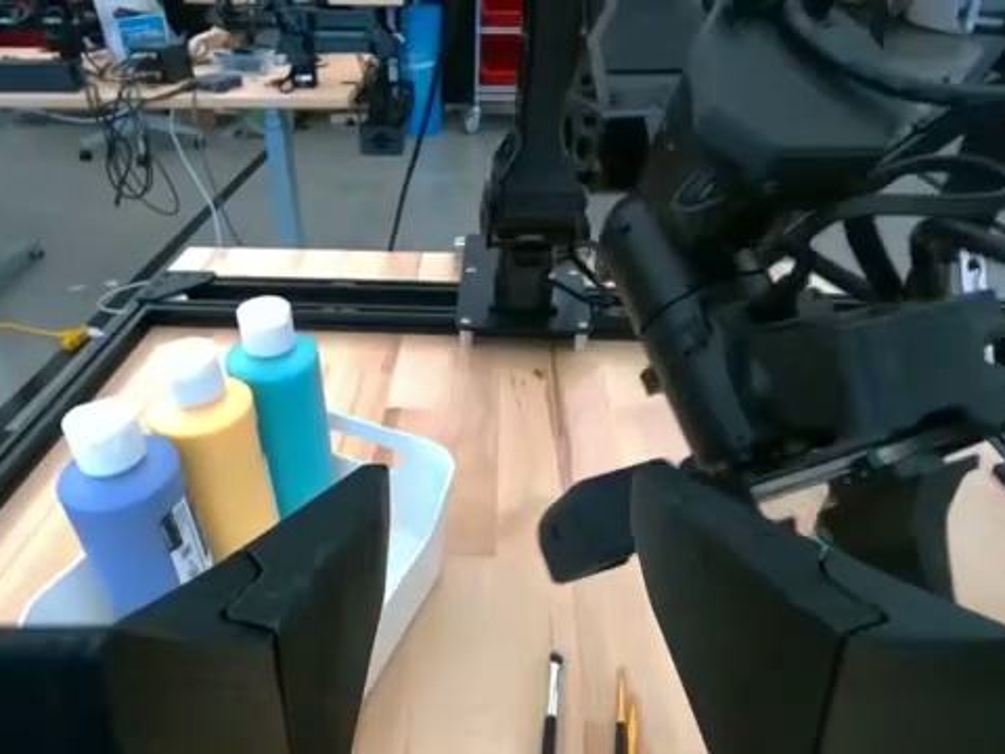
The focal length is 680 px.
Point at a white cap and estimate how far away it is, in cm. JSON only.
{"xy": [101, 428], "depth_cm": 26.9}
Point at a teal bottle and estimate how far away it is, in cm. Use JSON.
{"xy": [273, 363], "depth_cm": 34.7}
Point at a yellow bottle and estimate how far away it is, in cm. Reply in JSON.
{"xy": [204, 415], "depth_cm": 30.4}
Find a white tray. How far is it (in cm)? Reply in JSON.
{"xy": [68, 604], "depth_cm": 31.2}
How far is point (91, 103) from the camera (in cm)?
179.5
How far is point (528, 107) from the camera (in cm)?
51.9
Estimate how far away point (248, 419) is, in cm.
31.5
